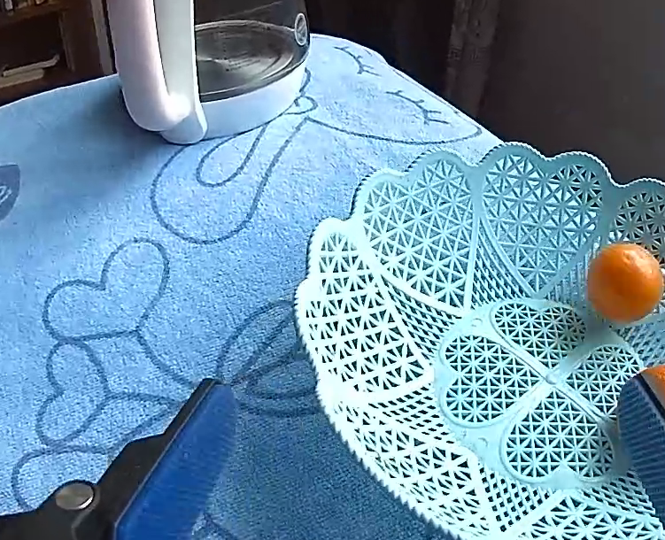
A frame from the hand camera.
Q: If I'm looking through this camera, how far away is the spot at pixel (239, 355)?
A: 243 millimetres.
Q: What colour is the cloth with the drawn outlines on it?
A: Blue
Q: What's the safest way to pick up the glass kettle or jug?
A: Hold it by its handle
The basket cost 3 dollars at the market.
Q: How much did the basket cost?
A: 3 dollars
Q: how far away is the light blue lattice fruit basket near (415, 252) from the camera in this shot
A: 254 millimetres.
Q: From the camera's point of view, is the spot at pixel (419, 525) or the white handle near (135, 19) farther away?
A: The white handle near (135, 19).
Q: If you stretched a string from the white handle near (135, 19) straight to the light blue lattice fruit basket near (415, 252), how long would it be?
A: 197 millimetres.
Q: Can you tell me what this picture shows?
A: A gripper with blue pads reaches over a blue patterned cloth, where a pale lattice basket holds orange fruit and a glass jug with a pale handle stands behind.
